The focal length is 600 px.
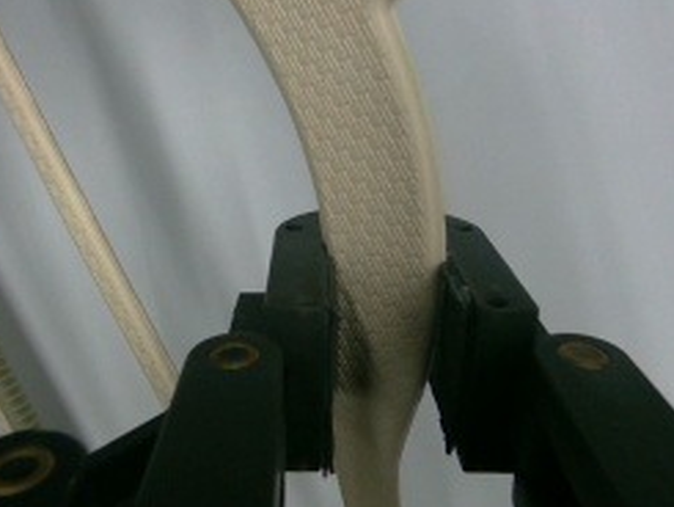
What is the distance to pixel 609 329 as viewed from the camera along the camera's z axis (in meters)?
0.171

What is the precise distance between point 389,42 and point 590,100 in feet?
0.400

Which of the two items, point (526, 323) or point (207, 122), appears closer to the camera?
point (526, 323)

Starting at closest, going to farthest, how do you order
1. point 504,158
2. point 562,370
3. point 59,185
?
point 562,370 < point 59,185 < point 504,158

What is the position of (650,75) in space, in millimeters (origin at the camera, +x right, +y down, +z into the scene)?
(93, -53, 177)

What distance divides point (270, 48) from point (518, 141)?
113mm

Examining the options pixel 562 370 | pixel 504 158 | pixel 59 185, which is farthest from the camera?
pixel 504 158

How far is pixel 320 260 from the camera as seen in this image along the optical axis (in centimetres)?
8.4

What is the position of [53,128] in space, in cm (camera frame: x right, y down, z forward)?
(-7.3, -3.2, 15.0)

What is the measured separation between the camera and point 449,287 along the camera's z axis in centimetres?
8.2

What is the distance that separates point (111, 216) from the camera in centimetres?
15.1

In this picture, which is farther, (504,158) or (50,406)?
(504,158)

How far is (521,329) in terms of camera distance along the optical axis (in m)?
0.073

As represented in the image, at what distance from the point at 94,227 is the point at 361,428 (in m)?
0.092

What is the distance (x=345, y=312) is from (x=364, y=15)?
0.040 m

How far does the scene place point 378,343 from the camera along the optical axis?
0.285 feet

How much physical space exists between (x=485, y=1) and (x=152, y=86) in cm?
9.7

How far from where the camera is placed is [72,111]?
15.1cm

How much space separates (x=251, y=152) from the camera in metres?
0.158

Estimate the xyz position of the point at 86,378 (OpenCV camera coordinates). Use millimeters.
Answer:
(-63, 31, 149)

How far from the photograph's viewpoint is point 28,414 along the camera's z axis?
0.480 feet
